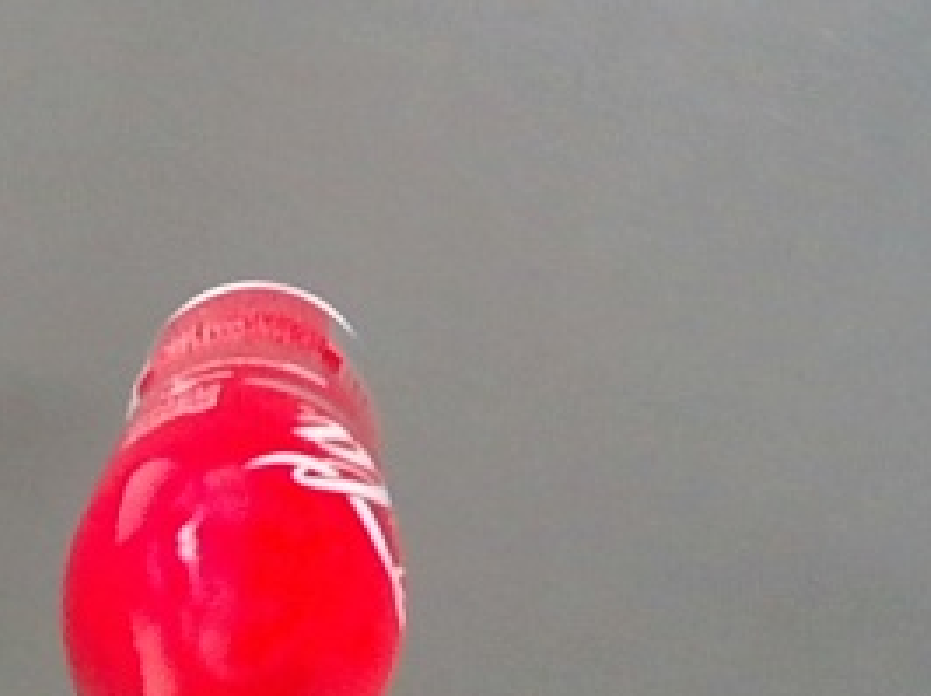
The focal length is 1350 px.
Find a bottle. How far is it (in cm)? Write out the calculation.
Pixel: (232, 568)
Opposite edges: (75, 673), (390, 673)
Size in pixels = 390 − 75 = 315 px
Actual size ≈ 3.8 cm
Depth = focal length × actual size ÷ size in pixels = 1350 × 3.8 ÷ 315 = 16.3 cm
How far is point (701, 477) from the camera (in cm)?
69.6
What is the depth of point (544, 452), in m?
0.688
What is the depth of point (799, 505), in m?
0.703
